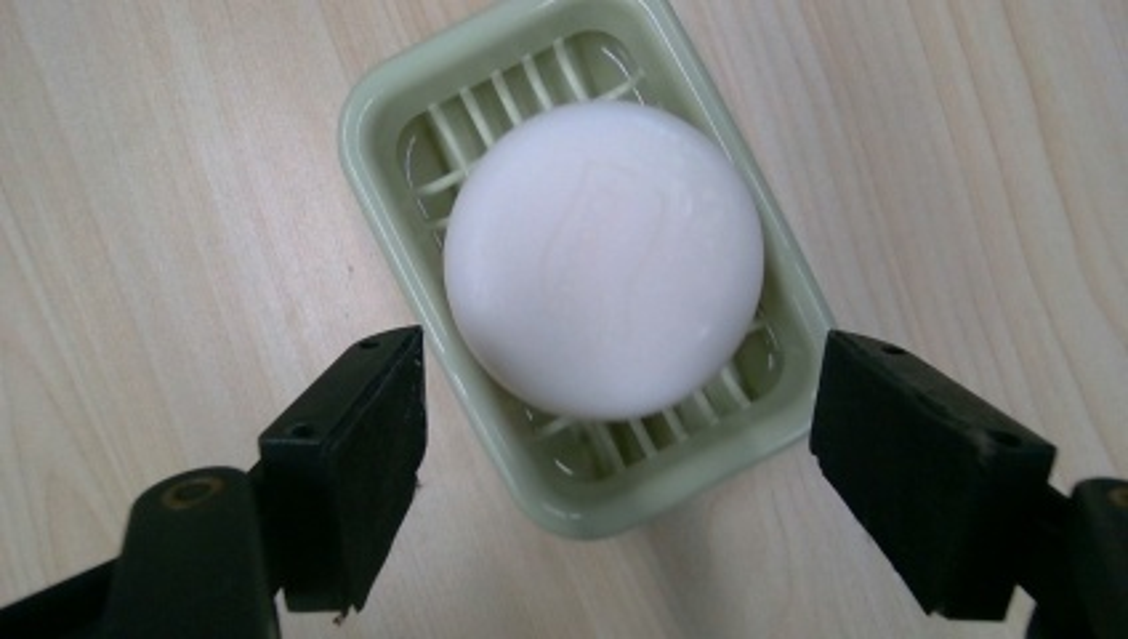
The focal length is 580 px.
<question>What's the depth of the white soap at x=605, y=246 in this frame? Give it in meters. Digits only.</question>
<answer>0.109</answer>
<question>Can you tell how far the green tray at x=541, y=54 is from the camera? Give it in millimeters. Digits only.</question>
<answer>150</answer>
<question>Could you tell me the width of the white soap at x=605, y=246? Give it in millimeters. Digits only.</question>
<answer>61</answer>
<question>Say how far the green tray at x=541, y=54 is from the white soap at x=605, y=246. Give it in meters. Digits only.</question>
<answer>0.070</answer>
